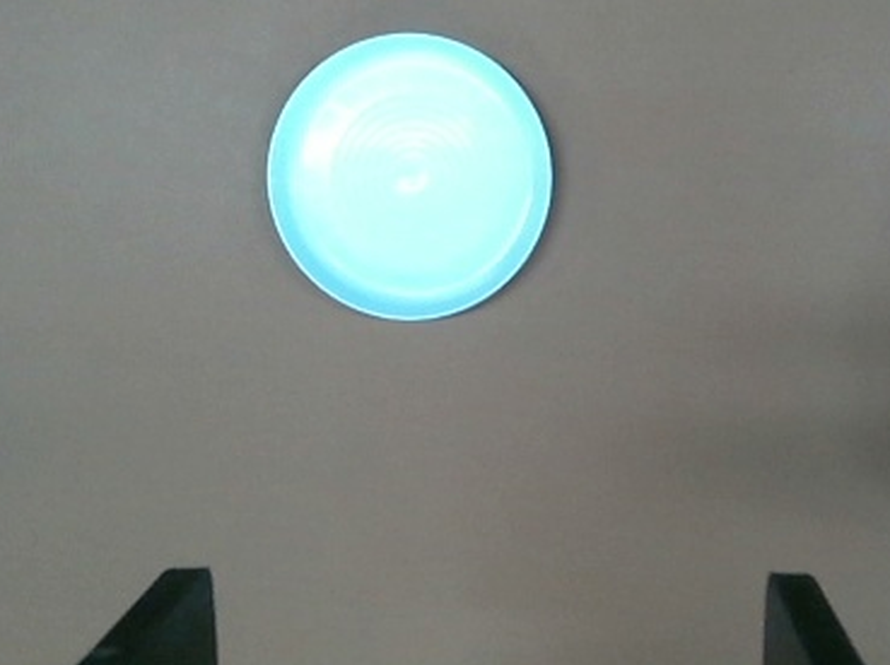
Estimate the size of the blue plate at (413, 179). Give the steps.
True size ≈ 18.8 cm
Edge pixels: (266, 177), (553, 177)
Size in the image = 553 - 266 = 287 px
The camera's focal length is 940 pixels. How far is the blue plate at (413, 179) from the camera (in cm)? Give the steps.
Depth = focal length · true size / size in the image = 940 · 18.8 / 287 = 61.6 cm
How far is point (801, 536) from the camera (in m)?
0.636
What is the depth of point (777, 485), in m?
0.633
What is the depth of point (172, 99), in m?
0.625
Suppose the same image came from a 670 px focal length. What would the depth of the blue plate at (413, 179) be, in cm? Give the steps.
Depth = focal length · true size / size in the image = 670 · 18.8 / 287 = 43.9 cm
